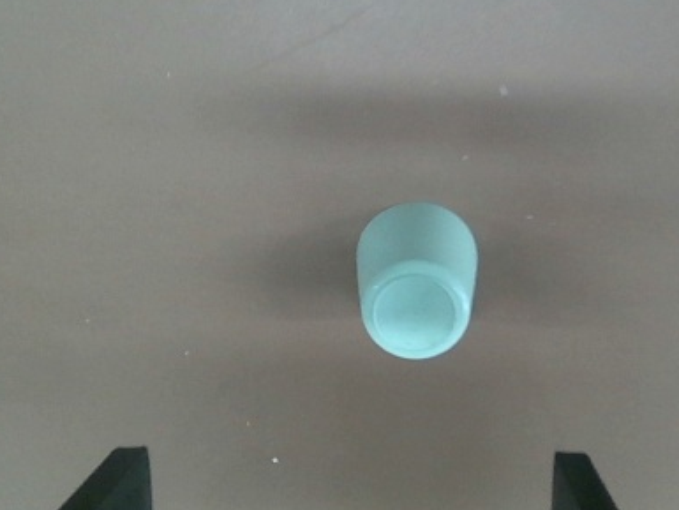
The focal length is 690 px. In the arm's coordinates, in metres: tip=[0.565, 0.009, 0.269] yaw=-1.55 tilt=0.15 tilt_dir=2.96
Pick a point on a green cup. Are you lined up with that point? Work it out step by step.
Green cup: pixel (417, 279)
Where the gripper would land: (395, 202)
Gap right in the picture: about 0.014 m
Gap up in the picture: about -0.019 m
Picture right, in the arm's axes = (cos(yaw), sin(yaw)) = (cos(-1.55), sin(-1.55)) = (0.021, -1.000)
Picture up, in the arm's axes = (-sin(yaw), cos(yaw)) = (1.000, 0.021)
Move = gap right * picture right + gap up * picture up = 0.014 * (0.021, -1.000) + (-0.019) * (1.000, 0.021) = (-0.019, -0.014) m
Target = tip + move = (0.565, 0.009) + (-0.019, -0.014) = (0.546, -0.005) m
Length of the move = sqrt((-0.019)^2 + (-0.014)^2) = 0.024 m
Lined up (within 0.02 m)? 0.024 >= 0.02, so no
